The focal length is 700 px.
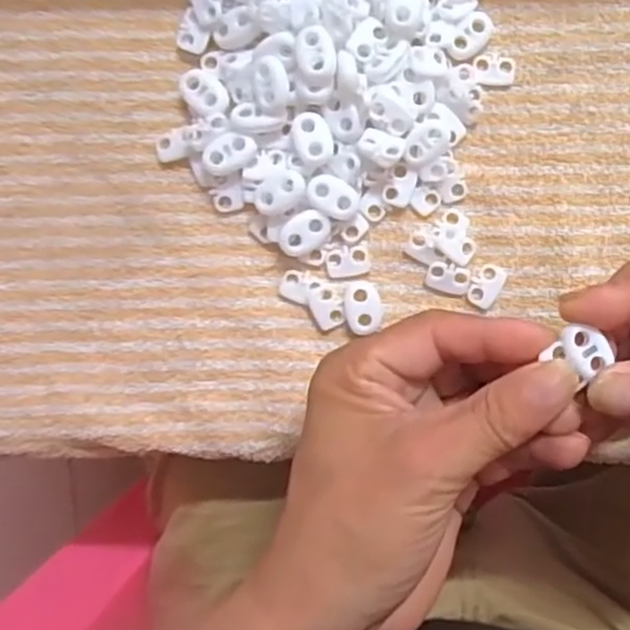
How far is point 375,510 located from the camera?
0.752 feet

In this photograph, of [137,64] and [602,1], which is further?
[137,64]

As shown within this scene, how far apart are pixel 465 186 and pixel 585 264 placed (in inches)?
2.44

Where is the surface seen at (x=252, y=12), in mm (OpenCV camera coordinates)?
(-24, -123, 281)

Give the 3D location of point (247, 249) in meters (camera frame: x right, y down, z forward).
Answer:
(-0.026, -0.029, 0.307)

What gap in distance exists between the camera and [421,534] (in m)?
0.229

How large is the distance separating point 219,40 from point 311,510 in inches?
7.42

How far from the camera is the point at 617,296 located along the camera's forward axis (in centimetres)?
22.4

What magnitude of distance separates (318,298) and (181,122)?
3.70 inches

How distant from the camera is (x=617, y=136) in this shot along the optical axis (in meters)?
0.278

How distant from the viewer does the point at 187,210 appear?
1.015 feet

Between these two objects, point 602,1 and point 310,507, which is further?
point 602,1

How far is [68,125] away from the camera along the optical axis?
312 millimetres

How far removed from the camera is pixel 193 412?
31.8 cm

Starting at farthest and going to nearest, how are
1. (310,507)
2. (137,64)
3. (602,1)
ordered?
(137,64) > (602,1) > (310,507)

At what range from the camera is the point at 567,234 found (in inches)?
11.16

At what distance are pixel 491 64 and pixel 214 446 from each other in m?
0.200

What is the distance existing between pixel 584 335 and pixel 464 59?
0.421ft

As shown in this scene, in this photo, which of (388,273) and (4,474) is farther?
(4,474)

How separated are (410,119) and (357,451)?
0.131m

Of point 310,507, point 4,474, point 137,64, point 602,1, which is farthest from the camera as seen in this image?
point 4,474

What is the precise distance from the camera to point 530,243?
289 millimetres

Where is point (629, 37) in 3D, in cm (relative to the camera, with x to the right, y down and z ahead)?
(13.4, -11.9, 27.0)
